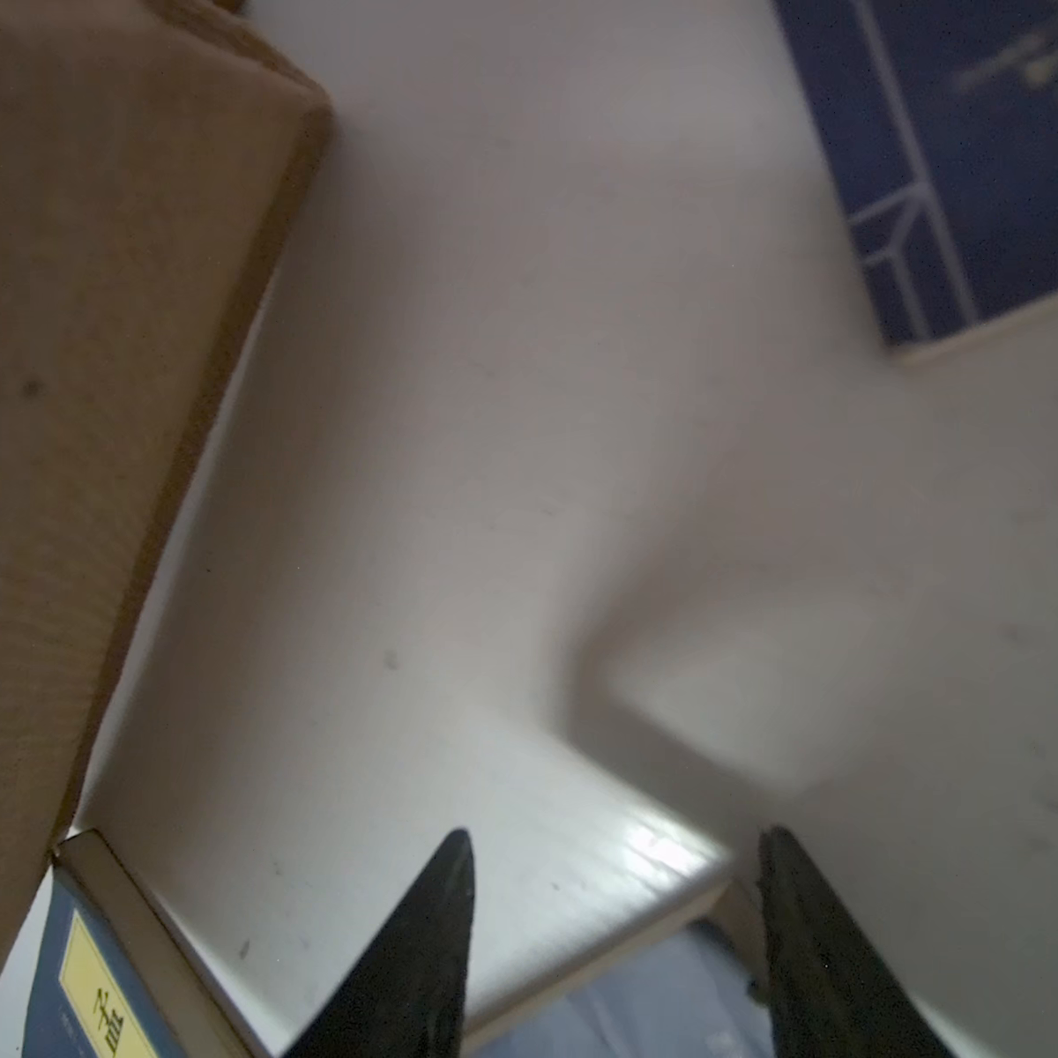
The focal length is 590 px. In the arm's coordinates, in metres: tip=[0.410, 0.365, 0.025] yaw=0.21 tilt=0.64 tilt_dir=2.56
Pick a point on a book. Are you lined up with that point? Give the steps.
Book: at (1042, 137)
Spot straight below the gripper: (654, 823)
Gap right in the image ≈ 0.054 m
Gap up in the image ≈ 0.093 m
Image right, in the arm's axes = (cos(yaw), sin(yaw)) = (cos(0.21), sin(0.21)) = (0.978, 0.208)
Image up, in the arm's axes = (-sin(yaw), cos(yaw)) = (-0.208, 0.978)
Move = gap right × image right + gap up × image up = 0.054 × (0.978, 0.208) + 0.093 × (-0.208, 0.978) = (0.033, 0.102) m
Target = tip + move = (0.410, 0.365) + (0.033, 0.102) = (0.443, 0.467) m
Distance to move = √(0.033² + 0.102²) = 0.107 m
Lined up (within 0.02 m)? 0.107 ≥ 0.02, so no
